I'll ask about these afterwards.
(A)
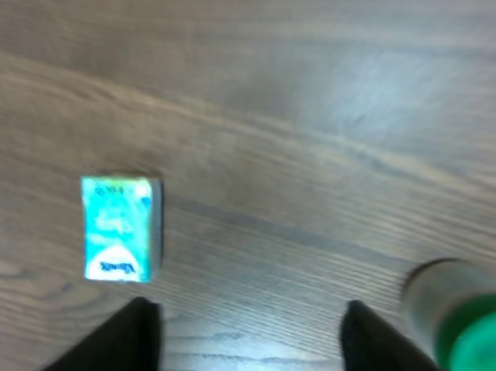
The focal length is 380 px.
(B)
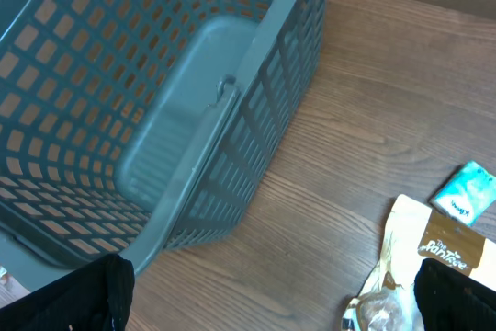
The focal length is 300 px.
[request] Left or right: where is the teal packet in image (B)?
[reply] right
